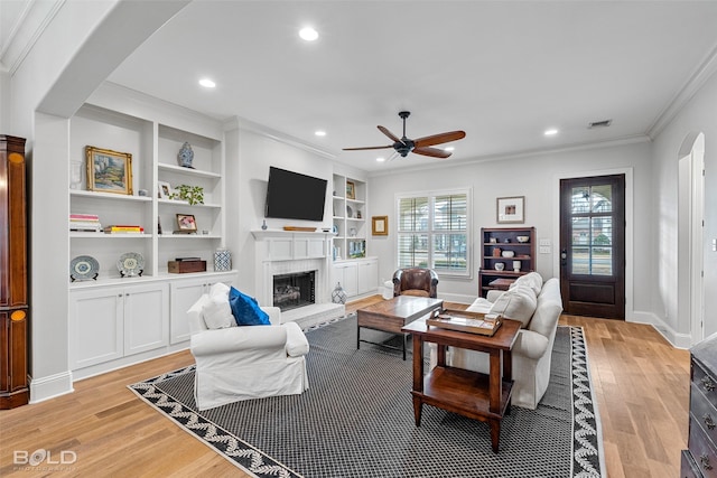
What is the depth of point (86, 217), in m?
3.283
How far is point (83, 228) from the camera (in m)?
3.283
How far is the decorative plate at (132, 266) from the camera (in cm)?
363.9
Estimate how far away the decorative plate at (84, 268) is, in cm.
328.8
